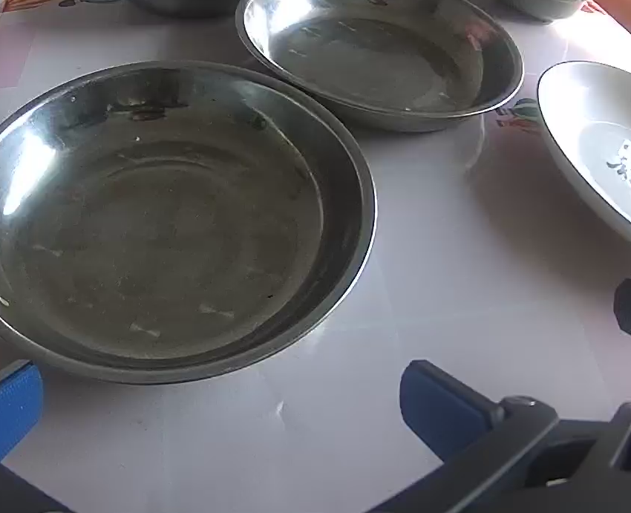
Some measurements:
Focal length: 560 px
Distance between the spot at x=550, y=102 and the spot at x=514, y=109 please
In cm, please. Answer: 3.7 cm.
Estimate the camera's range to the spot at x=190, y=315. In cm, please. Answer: 23.5 cm.
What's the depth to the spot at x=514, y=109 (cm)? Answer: 36.5 cm.
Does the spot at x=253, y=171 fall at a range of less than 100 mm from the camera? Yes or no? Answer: No.
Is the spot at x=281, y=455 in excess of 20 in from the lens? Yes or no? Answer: No.
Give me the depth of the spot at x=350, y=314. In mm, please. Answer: 251 mm.
